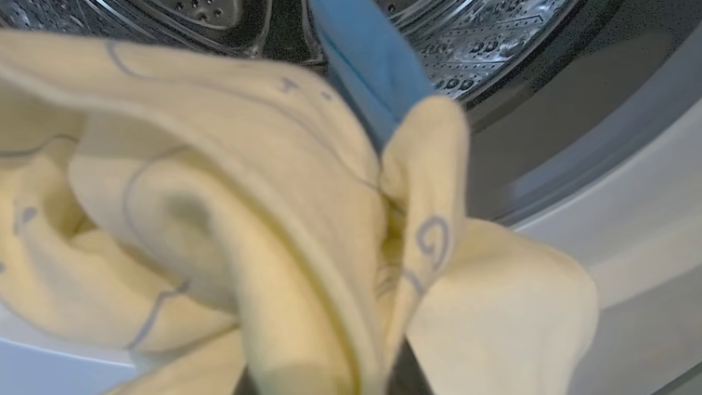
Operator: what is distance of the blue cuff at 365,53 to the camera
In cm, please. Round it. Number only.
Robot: 10
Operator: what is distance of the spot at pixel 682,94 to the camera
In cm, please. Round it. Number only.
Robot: 17
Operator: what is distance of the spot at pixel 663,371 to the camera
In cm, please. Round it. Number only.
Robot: 34
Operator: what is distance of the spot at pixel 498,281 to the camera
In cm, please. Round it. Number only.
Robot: 11
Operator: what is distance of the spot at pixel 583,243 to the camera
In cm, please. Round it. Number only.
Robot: 23
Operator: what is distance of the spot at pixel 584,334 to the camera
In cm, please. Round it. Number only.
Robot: 13
